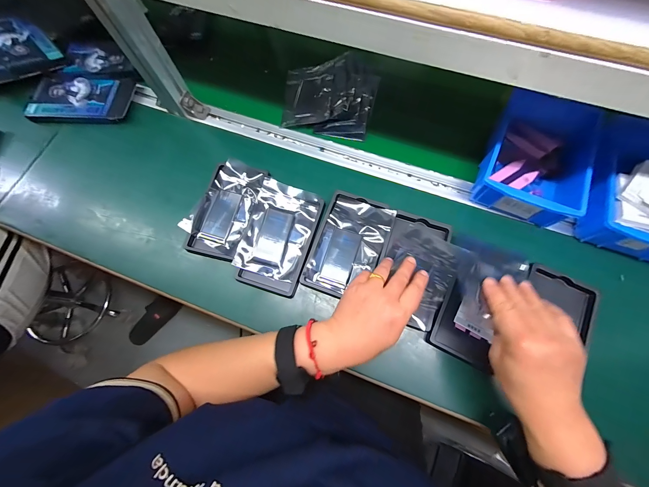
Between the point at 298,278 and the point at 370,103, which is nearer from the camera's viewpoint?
the point at 298,278

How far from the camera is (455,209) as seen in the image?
62.7cm

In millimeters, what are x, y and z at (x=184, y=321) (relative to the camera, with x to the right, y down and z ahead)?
(-558, 310, 1089)

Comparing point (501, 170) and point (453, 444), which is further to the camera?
point (453, 444)

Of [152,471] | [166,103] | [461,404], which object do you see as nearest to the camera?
[152,471]

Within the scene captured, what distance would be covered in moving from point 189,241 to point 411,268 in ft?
1.081

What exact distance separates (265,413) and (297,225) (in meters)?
0.249

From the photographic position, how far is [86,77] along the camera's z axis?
51.2 centimetres

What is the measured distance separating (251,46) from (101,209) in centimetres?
47.0

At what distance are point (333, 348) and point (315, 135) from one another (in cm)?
36.3

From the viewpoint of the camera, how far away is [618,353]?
514mm

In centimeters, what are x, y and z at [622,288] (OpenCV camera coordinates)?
(56.4, 8.5, 51.7)

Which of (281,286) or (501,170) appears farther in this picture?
(501,170)

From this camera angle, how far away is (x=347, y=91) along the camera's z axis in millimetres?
491

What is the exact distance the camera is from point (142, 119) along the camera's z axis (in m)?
0.505

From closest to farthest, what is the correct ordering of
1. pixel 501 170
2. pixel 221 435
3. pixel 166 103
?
pixel 221 435 < pixel 501 170 < pixel 166 103

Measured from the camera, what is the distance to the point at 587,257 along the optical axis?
1.833ft

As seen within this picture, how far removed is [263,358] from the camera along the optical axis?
1.040 feet

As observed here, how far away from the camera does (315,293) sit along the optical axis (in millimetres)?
398

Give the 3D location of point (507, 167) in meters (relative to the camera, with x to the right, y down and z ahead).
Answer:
(0.292, -0.122, 0.436)

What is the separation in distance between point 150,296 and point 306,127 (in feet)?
3.126

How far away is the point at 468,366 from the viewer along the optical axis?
348mm

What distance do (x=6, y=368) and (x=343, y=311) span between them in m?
0.935
